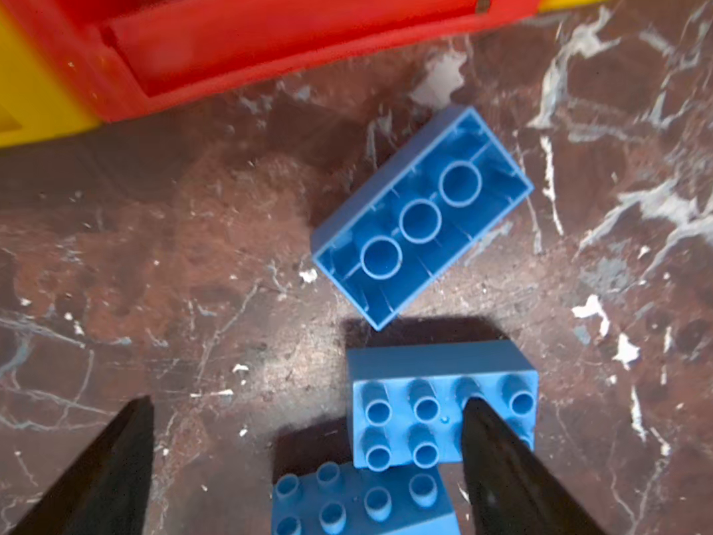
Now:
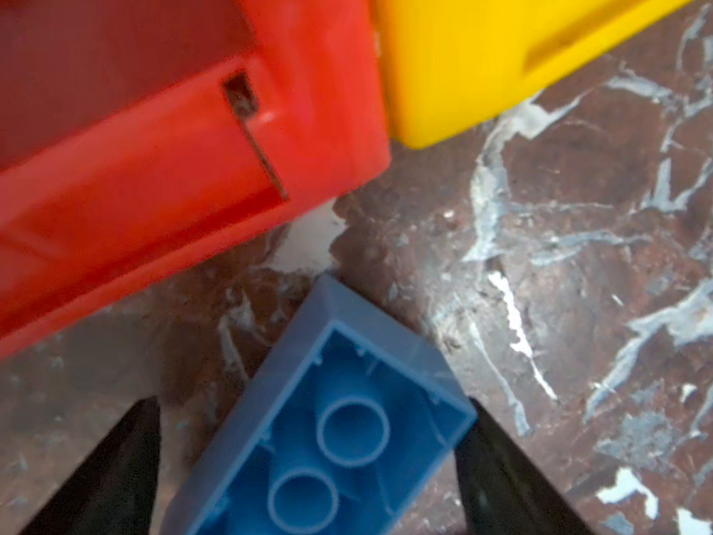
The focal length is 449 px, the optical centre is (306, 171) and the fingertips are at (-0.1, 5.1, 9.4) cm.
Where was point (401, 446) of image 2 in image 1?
[482, 204]
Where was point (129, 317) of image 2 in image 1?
[315, 106]
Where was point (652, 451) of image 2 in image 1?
[613, 287]
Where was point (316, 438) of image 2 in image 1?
[437, 184]
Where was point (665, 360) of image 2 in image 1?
[634, 226]
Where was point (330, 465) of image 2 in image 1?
[441, 202]
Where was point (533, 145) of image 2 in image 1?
[586, 62]
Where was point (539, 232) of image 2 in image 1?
[577, 119]
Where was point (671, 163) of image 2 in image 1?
[665, 96]
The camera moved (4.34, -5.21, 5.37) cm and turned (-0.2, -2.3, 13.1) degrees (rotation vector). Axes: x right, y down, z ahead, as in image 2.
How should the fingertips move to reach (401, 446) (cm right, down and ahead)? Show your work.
In image 1: (482, 204)
Lens distortion: small
Corrected for the turn = (482, 204) rotated by (0.2, 2.3, -13.1) degrees = (506, 159)
Parallax in y = 159 − 446 = -287 px
Pixels from centre = 159 − 171 = -12 px
Depth = (focal length × move down − pixels from centre × move ahead) ÷ parallax = (449 × (-5.21) − (-12) × 5.37) ÷ (-287) = (-2339.29 − (-64.44)) ÷ (-287) = -2274.85 ÷ (-287) = 7.9 cm
Right of the camera ≈ 1.7 cm
Down from the camera ≈ 4.6 cm
Offset = (right, down, depth) − fingertips = (1.7, 4.6, 7.9) − (-0.1, 5.1, 9.4) = (1.8, -0.5, -1.5) cm
Between the fingers? maybe
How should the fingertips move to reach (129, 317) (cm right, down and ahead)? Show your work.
In image 1: (315, 106)
Lens distortion: small
Corrected for the turn = (315, 106) rotated by (0.2, 2.3, -13.1) degrees = (318, 102)
Parallax in y = 102 − 317 = -215 px
Pixels from centre = 102 − 171 = -69 px
Depth = (focal length × move down − pixels from centre × move ahead) ÷ parallax = (449 × (-5.21) − (-69) × 5.37) ÷ (-215) = (-2339.29 − (-370.53)) ÷ (-215) = -1968.76 ÷ (-215) = 9.2 cm
Right of the camera ≈ -3.6 cm
Down from the camera ≈ 2.8 cm
Offset = (right, down, depth) − fingertips = (-3.6, 2.8, 9.2) − (-0.1, 5.1, 9.4) = (-3.5, -2.3, -0.2) cm
Between the fingers? no
